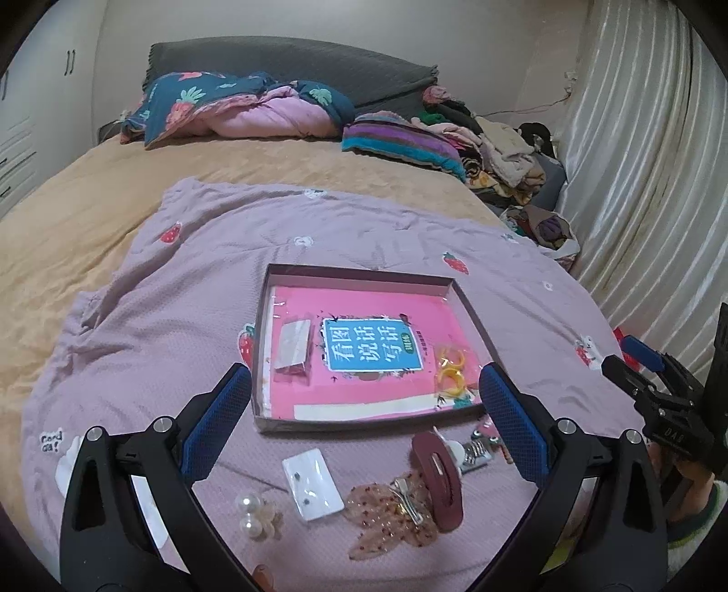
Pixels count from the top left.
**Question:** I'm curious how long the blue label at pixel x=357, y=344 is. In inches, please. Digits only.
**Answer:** 4.9

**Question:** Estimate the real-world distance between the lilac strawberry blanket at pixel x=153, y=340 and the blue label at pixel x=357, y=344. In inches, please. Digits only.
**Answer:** 10.4

